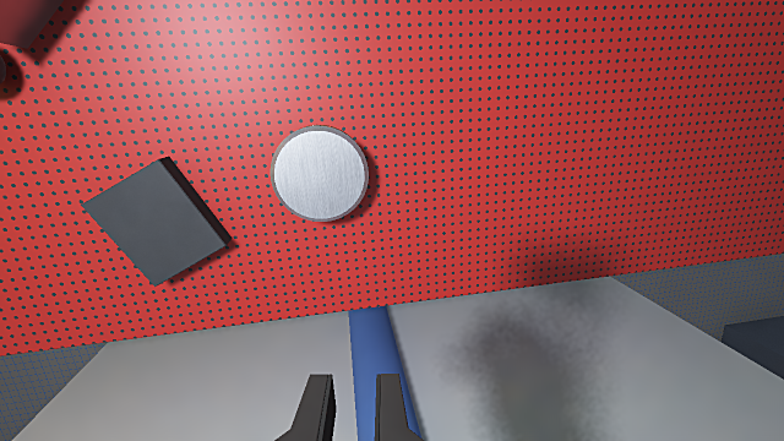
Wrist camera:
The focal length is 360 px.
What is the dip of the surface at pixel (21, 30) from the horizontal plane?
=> About 90 deg.
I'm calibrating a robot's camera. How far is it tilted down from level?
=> About 71 deg.
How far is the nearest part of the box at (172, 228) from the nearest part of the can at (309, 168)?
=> About 6.6cm.
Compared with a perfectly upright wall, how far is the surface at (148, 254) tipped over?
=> About 90 deg.
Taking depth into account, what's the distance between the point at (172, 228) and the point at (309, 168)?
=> About 13.4cm.
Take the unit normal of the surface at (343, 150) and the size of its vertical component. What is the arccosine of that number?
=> About 0 deg.
